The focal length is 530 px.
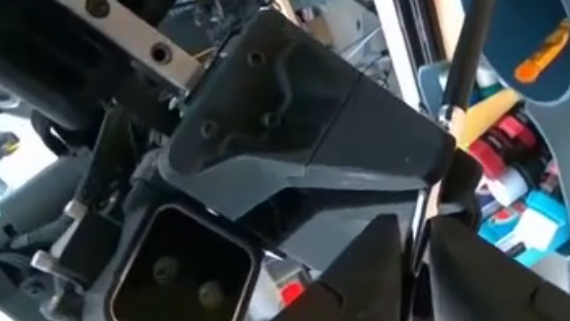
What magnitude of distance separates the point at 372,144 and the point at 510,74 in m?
0.167

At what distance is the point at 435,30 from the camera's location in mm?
596

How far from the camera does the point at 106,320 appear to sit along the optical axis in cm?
16.3

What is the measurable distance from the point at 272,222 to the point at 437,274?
0.086 metres

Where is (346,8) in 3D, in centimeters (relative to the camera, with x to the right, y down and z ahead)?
(41.6, -101.8, 350.3)

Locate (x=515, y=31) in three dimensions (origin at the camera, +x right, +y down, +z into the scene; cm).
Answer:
(11.7, -6.6, 25.2)

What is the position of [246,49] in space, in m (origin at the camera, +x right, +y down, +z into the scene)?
(-0.010, -0.031, 0.153)

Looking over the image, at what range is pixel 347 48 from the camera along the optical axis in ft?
11.312

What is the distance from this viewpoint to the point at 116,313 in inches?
6.49

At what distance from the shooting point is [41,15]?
0.151 metres

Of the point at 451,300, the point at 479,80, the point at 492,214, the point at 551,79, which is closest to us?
the point at 451,300

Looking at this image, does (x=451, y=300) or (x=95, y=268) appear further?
(x=95, y=268)

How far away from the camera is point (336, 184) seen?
134mm

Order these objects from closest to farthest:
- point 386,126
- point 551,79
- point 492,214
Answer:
point 386,126 → point 551,79 → point 492,214

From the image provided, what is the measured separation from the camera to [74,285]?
169mm

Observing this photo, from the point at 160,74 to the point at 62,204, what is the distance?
9.9cm

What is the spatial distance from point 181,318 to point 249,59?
0.082m

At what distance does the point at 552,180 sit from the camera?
36.1cm

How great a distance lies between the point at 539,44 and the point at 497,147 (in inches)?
5.61

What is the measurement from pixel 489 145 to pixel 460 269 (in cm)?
33.2

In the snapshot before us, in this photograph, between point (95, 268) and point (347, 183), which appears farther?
point (95, 268)

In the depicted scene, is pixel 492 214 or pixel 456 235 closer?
pixel 456 235

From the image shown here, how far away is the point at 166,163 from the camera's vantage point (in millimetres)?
149
